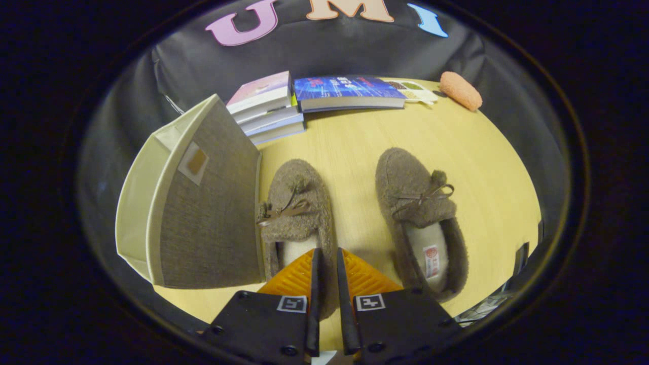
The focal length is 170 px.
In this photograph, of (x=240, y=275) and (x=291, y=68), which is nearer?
(x=240, y=275)

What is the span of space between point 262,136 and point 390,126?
27.8 cm

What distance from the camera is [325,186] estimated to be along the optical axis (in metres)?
0.267

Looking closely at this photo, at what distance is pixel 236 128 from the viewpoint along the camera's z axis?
8.55 inches

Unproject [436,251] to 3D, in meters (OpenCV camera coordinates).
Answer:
(0.121, 0.080, 0.147)

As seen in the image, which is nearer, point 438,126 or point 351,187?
point 351,187

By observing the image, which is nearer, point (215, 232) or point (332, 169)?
point (215, 232)

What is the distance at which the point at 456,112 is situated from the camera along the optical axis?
13.45 inches

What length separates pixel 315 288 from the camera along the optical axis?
81 millimetres

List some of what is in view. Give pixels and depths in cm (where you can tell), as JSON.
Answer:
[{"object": "blue book", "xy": [350, 91], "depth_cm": 31.8}, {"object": "wooden table", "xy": [355, 137], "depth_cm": 31.2}, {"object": "orange sponge-like roll", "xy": [460, 90]}, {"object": "storage box", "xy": [208, 203], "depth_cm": 13.4}, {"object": "printed card", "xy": [413, 90], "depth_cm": 39.3}]

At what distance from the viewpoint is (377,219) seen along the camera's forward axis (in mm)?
231

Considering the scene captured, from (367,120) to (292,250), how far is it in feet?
1.065

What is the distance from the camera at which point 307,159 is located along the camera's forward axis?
29.9 cm

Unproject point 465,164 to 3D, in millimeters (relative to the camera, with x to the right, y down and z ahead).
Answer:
(278, -58, 253)

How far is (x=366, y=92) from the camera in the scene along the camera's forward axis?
0.320 metres

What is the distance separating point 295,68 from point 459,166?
720mm

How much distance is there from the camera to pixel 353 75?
0.576 metres

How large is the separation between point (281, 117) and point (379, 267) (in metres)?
0.355
